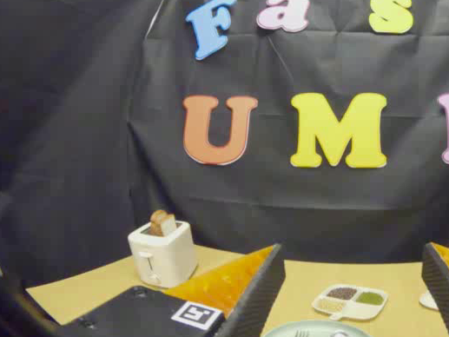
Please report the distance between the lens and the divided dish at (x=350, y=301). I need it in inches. Roughly 22.2 in.
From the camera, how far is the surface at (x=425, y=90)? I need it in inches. Roughly 31.6 in.
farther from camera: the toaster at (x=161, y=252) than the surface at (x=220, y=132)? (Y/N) N.
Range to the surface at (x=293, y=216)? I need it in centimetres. Roughly 101.1 cm.
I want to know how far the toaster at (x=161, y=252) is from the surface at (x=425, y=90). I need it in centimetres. Roughly 107.5 cm.
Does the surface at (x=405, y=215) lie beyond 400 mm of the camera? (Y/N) Y.
